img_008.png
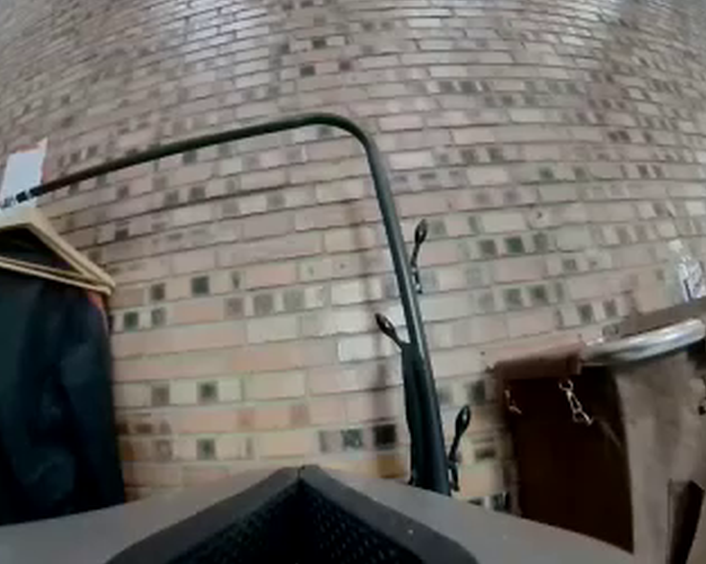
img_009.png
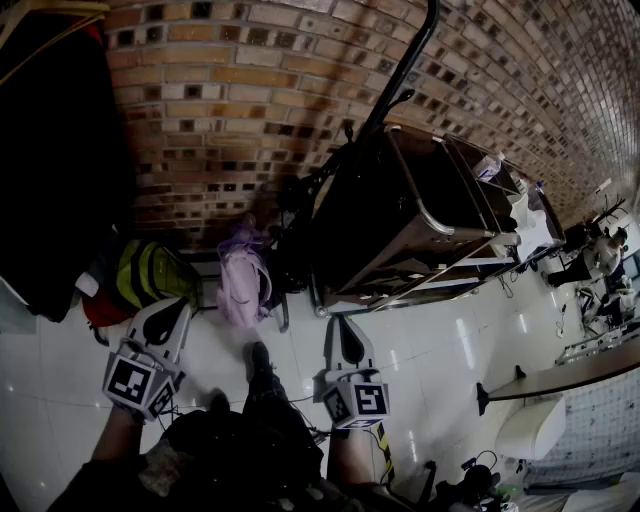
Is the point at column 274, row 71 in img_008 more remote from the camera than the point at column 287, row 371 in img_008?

Yes

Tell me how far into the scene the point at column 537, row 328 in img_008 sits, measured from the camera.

About 746 millimeters

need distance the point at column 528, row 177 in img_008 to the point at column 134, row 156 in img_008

About 949 millimeters

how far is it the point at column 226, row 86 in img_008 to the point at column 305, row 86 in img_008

About 245 millimeters

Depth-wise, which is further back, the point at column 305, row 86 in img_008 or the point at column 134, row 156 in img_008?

The point at column 305, row 86 in img_008

